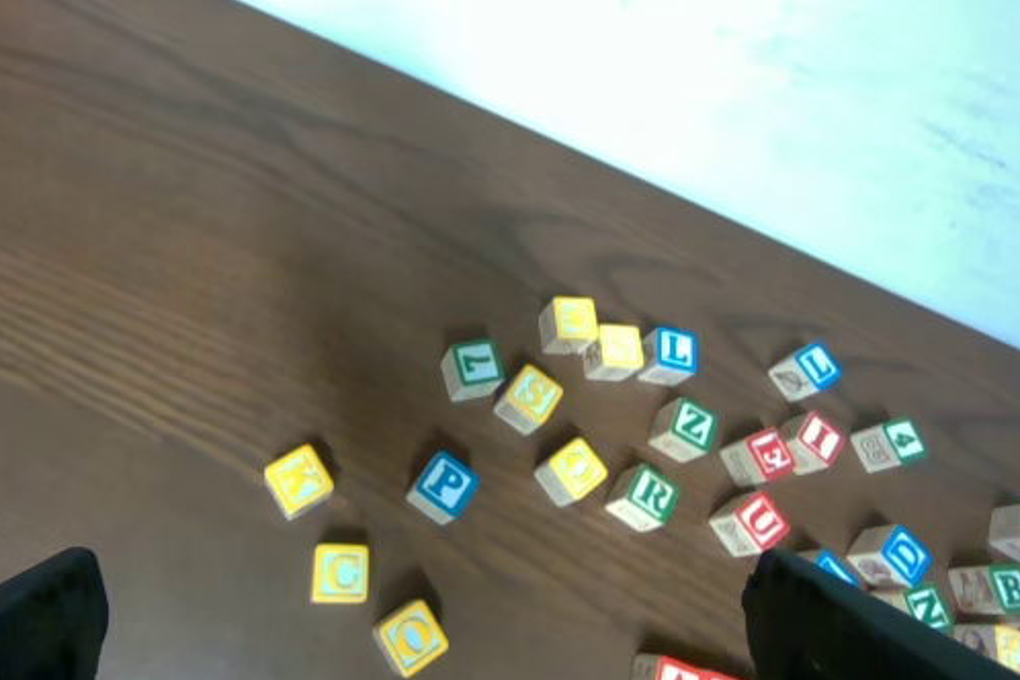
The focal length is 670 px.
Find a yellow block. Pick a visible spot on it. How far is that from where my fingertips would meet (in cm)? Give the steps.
Where the fingertips would meet: pixel (413, 588), depth ~ 9.5 cm
Yellow block: pixel (300, 482), depth ~ 38.0 cm
Forward = object depth - fingertip depth = 38.0 - 9.5 = 28.5 cm
Right of the fingertips ~ -6.8 cm
Down from the fingertips ~ 4.0 cm
Distance = sqrt(forward**2 + right**2 + down**2) = sqrt(28.5**2 + (-6.8)**2 + 4.0**2) = 29.6 cm
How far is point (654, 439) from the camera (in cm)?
45.8
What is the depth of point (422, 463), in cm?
42.9
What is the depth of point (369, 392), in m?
0.440
